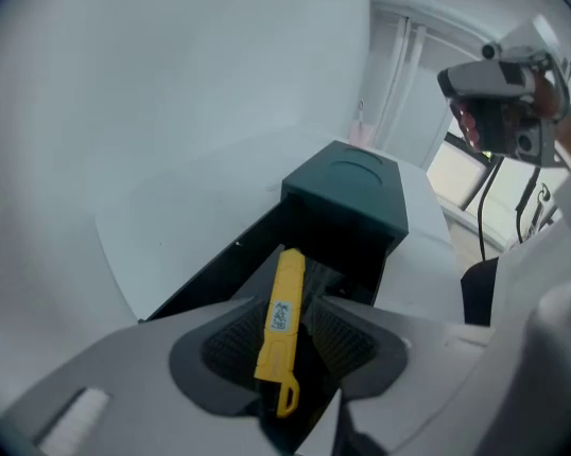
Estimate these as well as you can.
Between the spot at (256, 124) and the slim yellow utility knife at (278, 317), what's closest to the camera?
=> the slim yellow utility knife at (278, 317)
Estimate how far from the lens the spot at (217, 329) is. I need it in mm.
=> 63 mm
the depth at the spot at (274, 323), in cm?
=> 10.4 cm
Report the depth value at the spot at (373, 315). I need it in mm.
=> 69 mm
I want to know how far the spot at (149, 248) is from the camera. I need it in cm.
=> 14.9 cm
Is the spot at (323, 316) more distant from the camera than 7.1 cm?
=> yes
